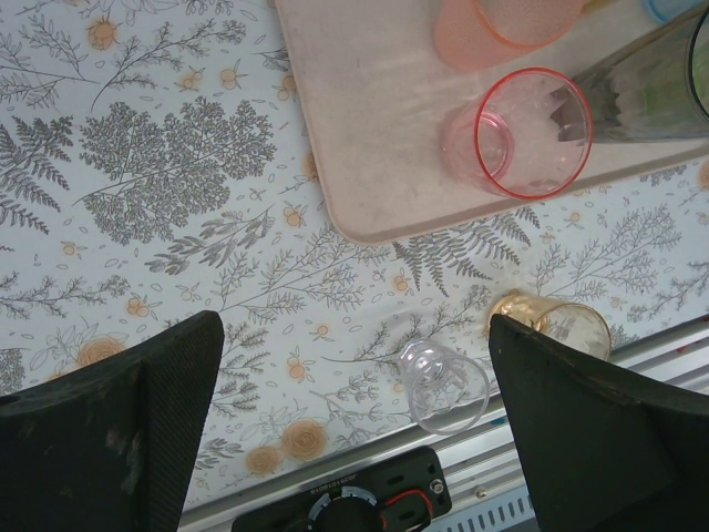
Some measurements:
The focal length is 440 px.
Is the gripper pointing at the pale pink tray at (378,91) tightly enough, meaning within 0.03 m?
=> no
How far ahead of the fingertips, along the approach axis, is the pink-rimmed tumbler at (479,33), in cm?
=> 20.4 cm from the fingertips.
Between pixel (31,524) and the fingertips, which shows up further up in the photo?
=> The fingertips are further up in the photo.
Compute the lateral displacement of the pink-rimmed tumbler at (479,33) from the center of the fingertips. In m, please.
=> From here, 0.077 m to the right.
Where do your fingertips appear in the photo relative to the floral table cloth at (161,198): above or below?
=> The fingertips appear below the floral table cloth at (161,198) in the photo.
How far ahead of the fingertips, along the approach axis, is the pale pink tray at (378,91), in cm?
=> 25.1 cm or so.
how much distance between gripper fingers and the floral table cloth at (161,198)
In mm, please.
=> The gap is 253 mm.
